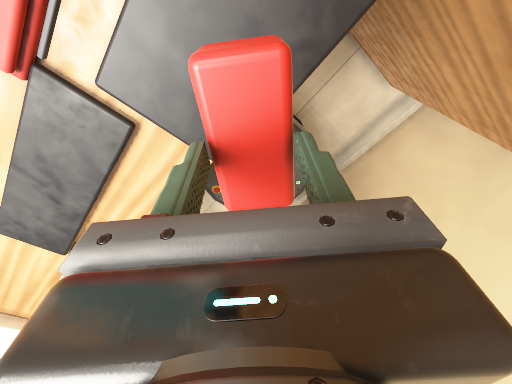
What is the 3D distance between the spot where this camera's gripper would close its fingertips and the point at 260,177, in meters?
0.023

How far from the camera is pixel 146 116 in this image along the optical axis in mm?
336

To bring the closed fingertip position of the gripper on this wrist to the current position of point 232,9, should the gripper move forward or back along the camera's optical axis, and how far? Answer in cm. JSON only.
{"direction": "forward", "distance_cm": 10.1}

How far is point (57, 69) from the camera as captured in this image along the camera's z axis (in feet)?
1.202

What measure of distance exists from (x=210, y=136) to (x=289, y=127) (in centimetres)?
5.2

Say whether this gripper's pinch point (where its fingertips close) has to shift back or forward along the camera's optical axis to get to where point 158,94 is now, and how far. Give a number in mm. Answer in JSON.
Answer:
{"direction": "forward", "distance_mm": 156}

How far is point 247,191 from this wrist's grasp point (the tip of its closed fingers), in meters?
0.035

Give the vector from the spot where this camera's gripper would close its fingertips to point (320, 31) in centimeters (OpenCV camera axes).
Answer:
(8.0, -16.3, 11.6)

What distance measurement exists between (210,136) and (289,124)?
52 millimetres

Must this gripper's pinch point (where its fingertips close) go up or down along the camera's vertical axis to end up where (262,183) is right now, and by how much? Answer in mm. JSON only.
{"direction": "down", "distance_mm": 23}

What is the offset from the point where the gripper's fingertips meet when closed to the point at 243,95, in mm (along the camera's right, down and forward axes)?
(-4, -27, -25)

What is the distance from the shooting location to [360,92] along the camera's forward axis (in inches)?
43.91

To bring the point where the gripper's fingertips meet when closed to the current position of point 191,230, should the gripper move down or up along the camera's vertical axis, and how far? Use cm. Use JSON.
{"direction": "down", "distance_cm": 4.2}

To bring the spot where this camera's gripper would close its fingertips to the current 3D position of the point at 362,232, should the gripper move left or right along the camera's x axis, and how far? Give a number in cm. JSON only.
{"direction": "right", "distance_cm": 3.4}

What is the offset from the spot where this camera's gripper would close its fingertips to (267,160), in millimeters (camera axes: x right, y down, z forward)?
(11, 7, 2)

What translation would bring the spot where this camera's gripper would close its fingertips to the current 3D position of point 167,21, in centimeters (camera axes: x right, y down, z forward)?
(-9.9, -16.8, 10.7)

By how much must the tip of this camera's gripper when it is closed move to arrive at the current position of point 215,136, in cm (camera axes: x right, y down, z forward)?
(-2.3, -0.7, -0.9)

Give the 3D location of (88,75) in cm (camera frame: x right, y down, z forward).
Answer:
(-27.0, -18.8, 37.3)

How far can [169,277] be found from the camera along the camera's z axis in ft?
0.199

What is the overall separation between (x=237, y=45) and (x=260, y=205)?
0.366 feet
